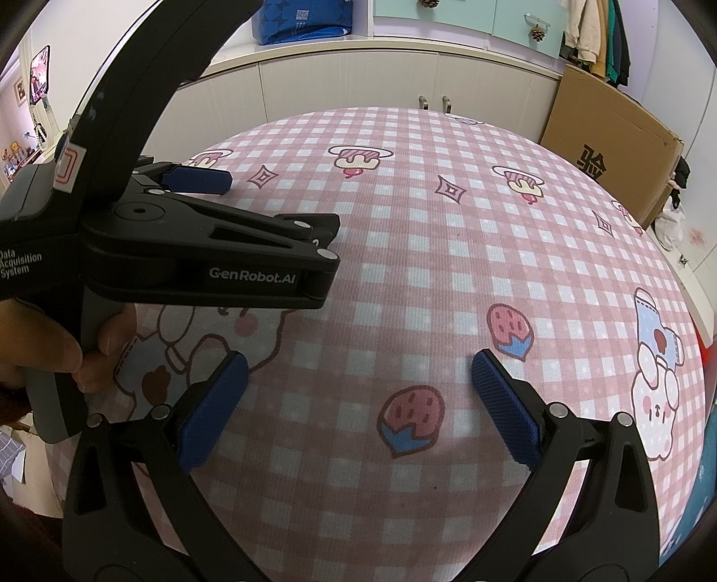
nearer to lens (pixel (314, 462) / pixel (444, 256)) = pixel (314, 462)
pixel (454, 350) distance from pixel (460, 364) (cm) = 0.7
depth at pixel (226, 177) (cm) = 18.0
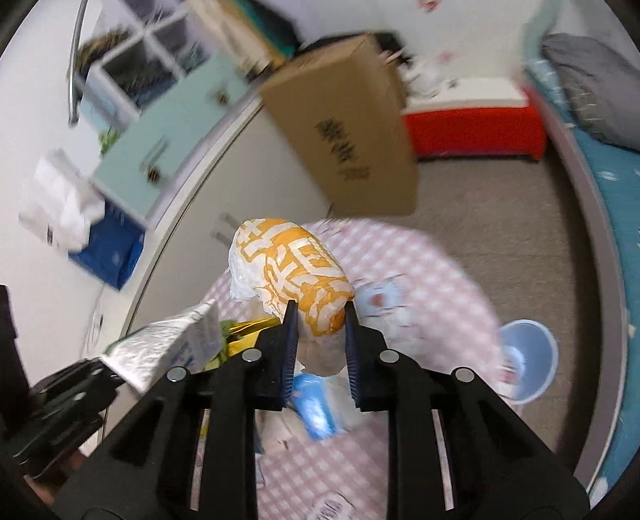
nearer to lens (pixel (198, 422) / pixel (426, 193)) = pixel (198, 422)
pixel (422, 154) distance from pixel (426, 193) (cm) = 22.3
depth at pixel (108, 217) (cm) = 55.9
